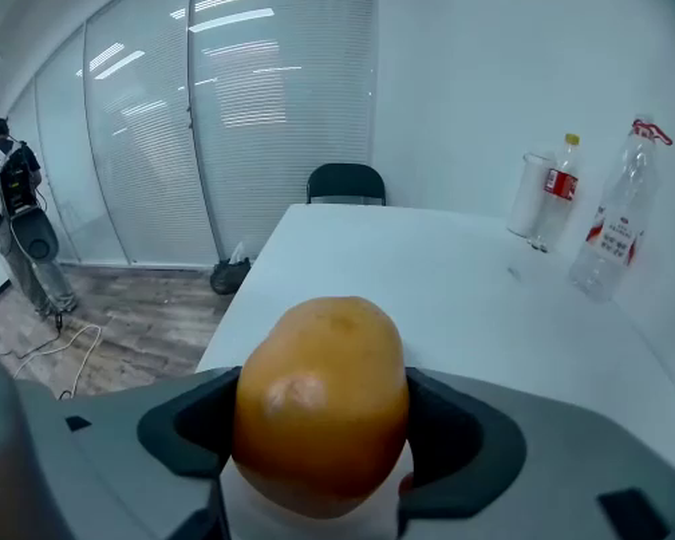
Point (492,315) to point (457,136), how far in cm? Answer in JSON. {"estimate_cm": 78.1}
Which is more close to camera, point (158,268) or point (476,232)? Answer in JSON. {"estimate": "point (476,232)"}
How much farther away does point (281,94) sit than point (496,169) in cm? Answer in JSON. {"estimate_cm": 44.9}
How much distance separates the camera from point (204,307) in cm? Answer in JSON. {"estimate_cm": 120.1}
What's farther from the viewpoint: point (457,136) or point (492,315)? Answer in JSON. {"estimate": "point (457,136)"}
